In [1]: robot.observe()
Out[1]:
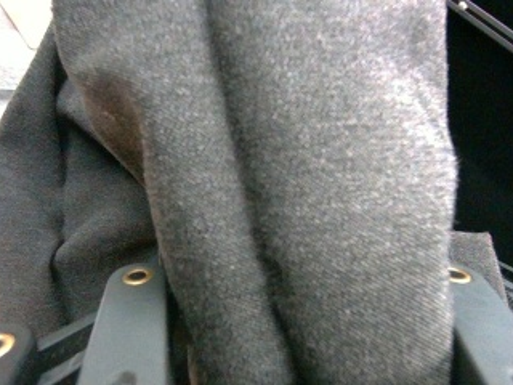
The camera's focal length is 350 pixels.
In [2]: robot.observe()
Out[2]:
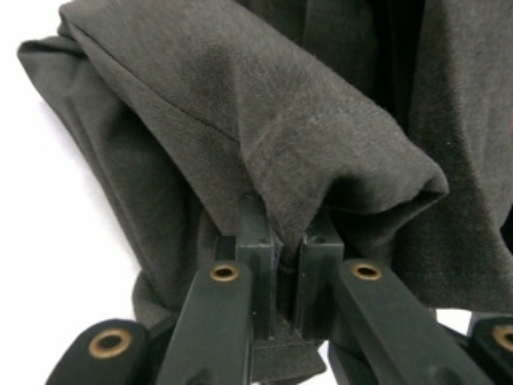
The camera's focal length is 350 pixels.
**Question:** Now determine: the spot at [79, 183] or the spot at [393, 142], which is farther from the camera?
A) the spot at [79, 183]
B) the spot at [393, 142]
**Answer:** A

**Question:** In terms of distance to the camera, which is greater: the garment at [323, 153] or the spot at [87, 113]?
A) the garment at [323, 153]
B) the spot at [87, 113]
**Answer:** B

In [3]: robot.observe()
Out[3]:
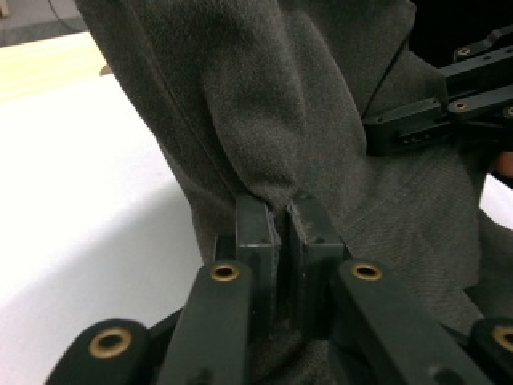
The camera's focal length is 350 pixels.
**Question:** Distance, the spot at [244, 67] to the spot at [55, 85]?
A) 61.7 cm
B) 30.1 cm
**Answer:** B

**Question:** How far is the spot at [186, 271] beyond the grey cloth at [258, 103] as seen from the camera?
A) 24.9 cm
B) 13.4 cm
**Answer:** B

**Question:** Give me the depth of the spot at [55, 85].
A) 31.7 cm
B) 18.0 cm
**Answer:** A

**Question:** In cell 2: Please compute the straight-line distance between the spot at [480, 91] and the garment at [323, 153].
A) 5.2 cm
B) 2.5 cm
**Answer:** A

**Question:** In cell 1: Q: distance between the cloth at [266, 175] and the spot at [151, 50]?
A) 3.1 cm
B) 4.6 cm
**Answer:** A

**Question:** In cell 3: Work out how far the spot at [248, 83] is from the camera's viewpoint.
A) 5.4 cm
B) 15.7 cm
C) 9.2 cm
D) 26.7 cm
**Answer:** C

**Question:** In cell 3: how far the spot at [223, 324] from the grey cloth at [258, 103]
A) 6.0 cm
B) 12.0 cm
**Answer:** A

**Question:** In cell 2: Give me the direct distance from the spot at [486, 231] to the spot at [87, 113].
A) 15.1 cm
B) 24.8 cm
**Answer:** A

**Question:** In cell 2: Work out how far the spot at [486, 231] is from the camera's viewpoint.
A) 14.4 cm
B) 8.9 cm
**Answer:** B

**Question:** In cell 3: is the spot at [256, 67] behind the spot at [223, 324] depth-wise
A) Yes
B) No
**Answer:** A

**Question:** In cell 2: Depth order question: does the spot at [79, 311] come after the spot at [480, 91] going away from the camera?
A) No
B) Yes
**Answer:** B

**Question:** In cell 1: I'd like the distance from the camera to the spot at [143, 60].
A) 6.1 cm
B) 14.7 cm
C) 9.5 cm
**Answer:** A

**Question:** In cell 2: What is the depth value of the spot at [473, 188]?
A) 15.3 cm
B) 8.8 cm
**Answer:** B

